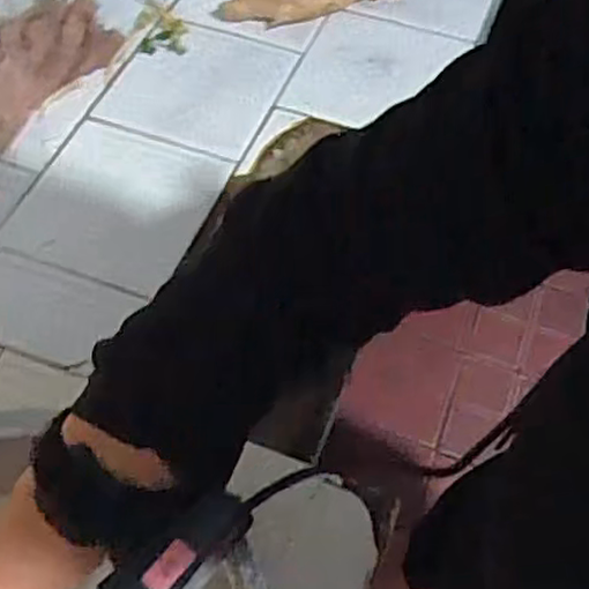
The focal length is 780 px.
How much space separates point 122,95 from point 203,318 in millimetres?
373

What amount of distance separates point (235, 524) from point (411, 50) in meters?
0.519

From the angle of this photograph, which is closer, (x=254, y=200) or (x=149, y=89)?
(x=254, y=200)

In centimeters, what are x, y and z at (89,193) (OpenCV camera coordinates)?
(-17.4, -8.6, 66.5)

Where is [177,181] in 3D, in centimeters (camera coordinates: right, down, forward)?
(-10.1, -9.7, 67.5)

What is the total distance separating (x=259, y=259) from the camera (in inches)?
15.34

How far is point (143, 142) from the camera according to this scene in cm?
69.1

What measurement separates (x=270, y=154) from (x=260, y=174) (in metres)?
0.026

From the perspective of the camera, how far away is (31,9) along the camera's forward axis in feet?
2.322

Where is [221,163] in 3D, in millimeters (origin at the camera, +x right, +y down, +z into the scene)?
(-64, -114, 679)

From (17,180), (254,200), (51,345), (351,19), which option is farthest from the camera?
(351,19)

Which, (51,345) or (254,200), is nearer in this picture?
(254,200)

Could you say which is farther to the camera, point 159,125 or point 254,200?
point 159,125

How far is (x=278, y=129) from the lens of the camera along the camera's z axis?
0.693m

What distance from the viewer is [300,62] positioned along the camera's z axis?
725mm

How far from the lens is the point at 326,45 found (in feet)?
2.404

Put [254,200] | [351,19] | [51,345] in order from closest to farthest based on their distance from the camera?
[254,200] → [51,345] → [351,19]

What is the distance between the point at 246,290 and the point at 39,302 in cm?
26.6

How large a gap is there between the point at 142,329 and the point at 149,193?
0.911 feet

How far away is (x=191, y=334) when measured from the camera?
41.4 cm

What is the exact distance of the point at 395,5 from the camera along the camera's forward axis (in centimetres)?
75.0

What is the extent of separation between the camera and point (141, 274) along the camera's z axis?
2.042 feet

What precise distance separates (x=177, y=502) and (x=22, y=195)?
391 millimetres
